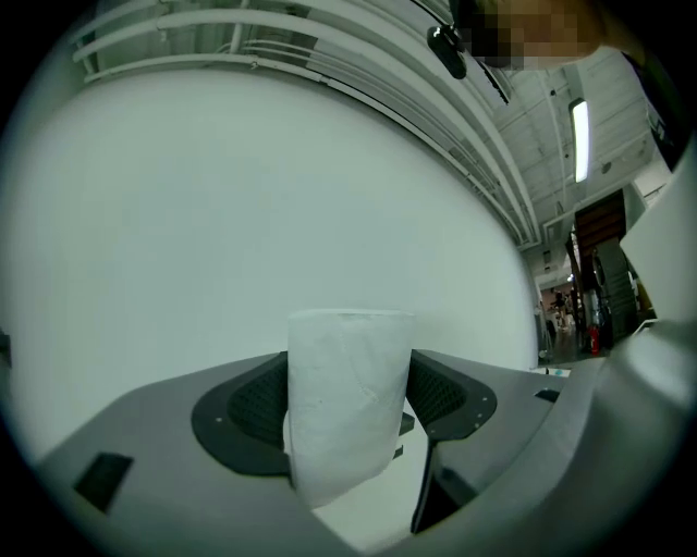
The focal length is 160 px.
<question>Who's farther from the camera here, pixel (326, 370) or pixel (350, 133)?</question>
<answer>Pixel (350, 133).</answer>
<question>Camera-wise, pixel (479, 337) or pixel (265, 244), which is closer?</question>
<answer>Pixel (265, 244).</answer>
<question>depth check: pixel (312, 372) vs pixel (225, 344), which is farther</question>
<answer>Pixel (225, 344).</answer>
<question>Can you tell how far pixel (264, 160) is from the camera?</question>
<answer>0.36 m.</answer>
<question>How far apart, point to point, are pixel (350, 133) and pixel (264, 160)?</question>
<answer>0.47 m.</answer>
